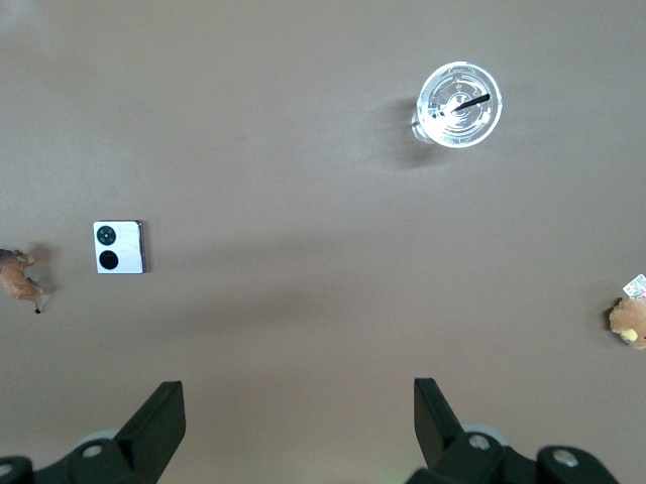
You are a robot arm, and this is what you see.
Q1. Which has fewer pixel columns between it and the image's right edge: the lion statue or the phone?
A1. The phone.

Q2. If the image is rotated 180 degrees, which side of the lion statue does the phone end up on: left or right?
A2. Left.

